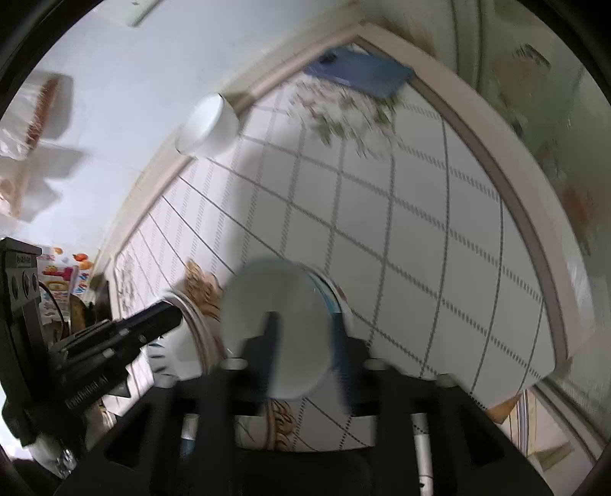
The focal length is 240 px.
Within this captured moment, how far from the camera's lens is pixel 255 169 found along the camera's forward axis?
11.59 inches

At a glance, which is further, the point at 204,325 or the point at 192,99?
the point at 192,99

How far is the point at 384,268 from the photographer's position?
20.7 cm

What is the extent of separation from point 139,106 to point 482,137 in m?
0.491

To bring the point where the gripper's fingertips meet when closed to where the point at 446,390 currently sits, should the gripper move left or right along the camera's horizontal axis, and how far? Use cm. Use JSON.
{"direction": "right", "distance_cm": 4.8}

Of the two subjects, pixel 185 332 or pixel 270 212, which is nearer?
pixel 270 212

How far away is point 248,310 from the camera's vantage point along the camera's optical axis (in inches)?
7.08

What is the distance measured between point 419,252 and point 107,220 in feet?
2.279

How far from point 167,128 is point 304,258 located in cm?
37.0

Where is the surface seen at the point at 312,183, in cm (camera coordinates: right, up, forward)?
(0.9, 8.5, 25.1)

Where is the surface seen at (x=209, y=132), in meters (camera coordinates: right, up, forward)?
(-0.129, 0.174, 0.271)

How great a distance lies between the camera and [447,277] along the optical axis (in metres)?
0.179

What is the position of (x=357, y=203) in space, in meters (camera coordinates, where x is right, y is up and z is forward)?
(0.052, 0.056, 0.225)

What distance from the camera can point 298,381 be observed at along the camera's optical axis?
0.151m

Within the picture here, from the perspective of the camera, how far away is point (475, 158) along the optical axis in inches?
6.67

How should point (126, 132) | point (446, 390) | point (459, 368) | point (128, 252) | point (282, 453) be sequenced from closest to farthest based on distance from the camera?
point (446, 390) < point (459, 368) < point (282, 453) < point (126, 132) < point (128, 252)

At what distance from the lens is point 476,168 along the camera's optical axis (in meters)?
0.169

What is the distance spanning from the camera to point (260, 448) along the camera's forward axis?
248mm

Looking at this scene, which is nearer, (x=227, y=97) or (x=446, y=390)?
(x=446, y=390)

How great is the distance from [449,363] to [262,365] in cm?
17.8

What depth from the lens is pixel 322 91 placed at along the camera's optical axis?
0.257 meters

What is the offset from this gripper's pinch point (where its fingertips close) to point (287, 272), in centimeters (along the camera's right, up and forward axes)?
(-1.3, 2.8, 3.2)

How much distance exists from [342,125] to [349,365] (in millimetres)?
253

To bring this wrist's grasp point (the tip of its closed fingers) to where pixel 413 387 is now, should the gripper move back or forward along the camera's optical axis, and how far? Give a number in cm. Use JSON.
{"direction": "back", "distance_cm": 6.1}

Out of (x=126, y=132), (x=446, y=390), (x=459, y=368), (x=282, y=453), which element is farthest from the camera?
(x=126, y=132)

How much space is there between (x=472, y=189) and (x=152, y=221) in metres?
0.546

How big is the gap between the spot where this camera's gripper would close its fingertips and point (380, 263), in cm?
11.1
